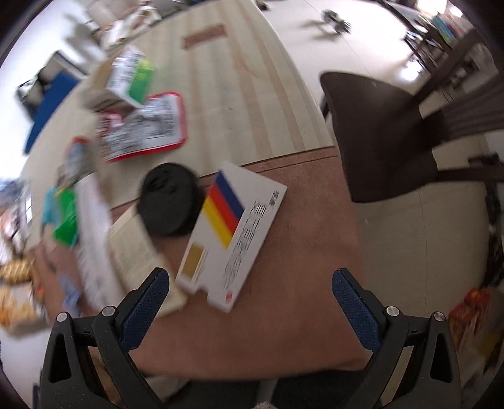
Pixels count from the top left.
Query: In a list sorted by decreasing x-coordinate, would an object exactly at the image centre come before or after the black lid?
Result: Before
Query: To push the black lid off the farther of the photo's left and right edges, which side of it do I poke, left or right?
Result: Left
